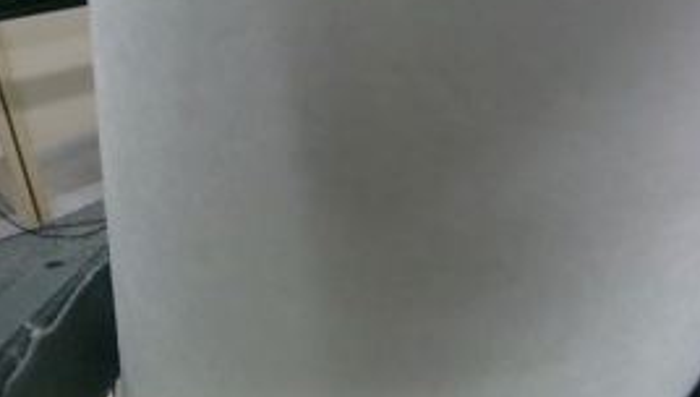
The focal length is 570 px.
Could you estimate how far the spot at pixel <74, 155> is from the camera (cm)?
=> 151.9 cm
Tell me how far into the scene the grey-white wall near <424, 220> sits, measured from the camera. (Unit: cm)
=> 4.7 cm
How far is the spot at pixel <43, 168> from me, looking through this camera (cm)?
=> 145.9 cm
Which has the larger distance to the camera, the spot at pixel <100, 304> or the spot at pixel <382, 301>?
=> the spot at pixel <100, 304>
